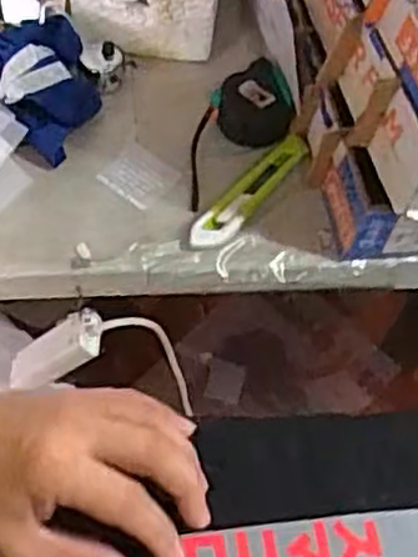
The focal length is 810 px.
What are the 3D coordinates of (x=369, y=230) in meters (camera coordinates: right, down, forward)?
(0.127, -0.041, 0.672)

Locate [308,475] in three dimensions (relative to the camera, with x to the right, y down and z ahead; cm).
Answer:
(5.2, 10.4, 47.5)

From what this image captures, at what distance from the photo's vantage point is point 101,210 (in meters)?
0.711

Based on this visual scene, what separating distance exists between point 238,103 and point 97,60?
14.6 cm

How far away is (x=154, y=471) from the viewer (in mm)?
425

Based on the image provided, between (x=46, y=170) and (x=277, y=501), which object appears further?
(x=46, y=170)

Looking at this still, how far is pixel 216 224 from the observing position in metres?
0.701

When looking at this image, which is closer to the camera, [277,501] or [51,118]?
[277,501]

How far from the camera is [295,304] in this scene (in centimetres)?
155.7

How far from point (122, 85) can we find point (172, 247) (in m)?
0.197

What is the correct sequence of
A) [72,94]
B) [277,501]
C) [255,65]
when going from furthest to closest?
[255,65] > [72,94] > [277,501]

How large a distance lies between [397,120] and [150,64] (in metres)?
0.291

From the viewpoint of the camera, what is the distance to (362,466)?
480 millimetres

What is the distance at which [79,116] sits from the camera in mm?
717

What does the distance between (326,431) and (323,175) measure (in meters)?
0.297

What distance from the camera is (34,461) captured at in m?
0.399

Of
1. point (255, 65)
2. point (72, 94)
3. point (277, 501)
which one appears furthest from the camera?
point (255, 65)

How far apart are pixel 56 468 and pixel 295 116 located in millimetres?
449

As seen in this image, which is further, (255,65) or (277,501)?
(255,65)

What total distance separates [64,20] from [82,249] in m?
0.227

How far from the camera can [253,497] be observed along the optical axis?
46.4 centimetres

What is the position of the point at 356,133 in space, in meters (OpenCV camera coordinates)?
(0.117, -0.117, 0.655)

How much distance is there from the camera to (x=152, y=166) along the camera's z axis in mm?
745
